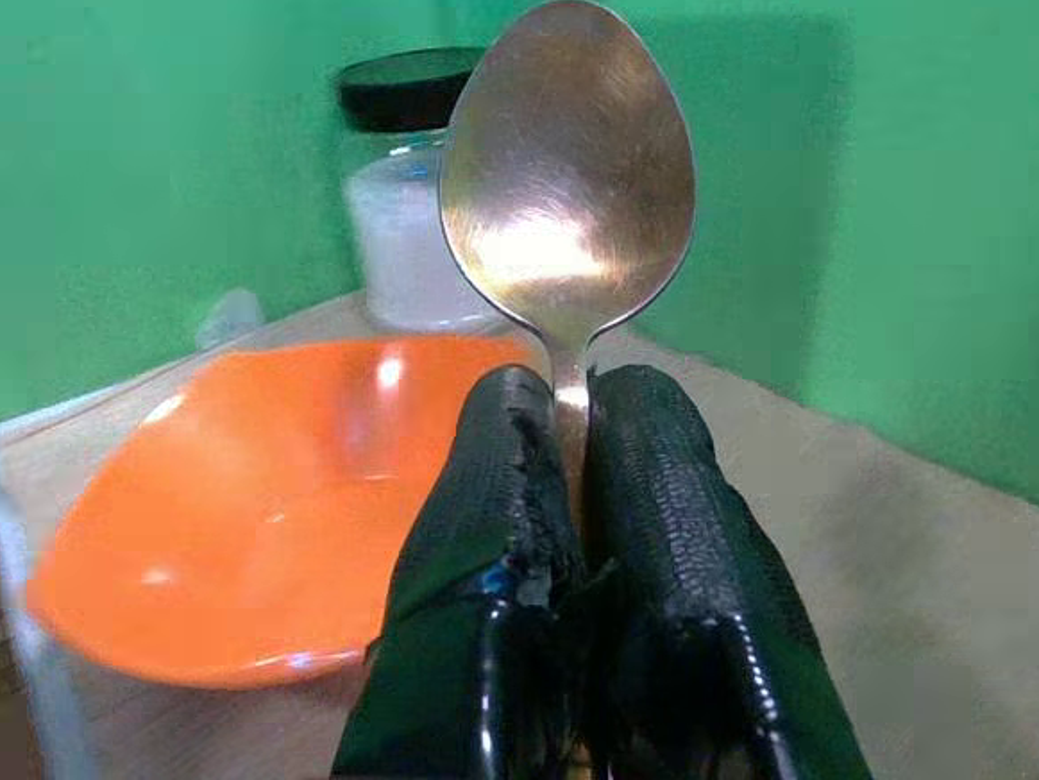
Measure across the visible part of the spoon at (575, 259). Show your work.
Actual size ≈ 3.7 cm
Edge pixels: (489, 299), (692, 206)
Size in pixels = √((692 - 489)² + (299 - 206)²) = 223 px
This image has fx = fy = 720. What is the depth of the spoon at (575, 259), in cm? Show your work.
Depth = focal length × actual size / size in pixels = 720 × 3.7 / 223 = 11.9 cm
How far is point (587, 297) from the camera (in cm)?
11.9
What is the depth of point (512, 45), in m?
0.121
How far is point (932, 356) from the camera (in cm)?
29.8
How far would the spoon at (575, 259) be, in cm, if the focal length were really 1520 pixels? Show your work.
Depth = focal length × actual size / size in pixels = 1520 × 3.7 / 223 = 25.2 cm
